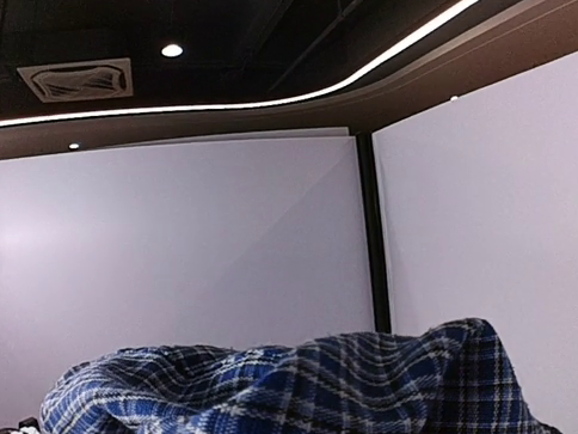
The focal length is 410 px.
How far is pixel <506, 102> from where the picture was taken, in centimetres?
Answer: Around 55.3 cm
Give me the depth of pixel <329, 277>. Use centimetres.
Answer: Around 93.3 cm
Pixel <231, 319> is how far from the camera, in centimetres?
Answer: Around 85.7 cm
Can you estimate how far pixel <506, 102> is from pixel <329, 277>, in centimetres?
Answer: Around 55.2 cm
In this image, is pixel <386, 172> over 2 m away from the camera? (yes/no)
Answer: No
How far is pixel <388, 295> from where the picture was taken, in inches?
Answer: Around 37.3 in
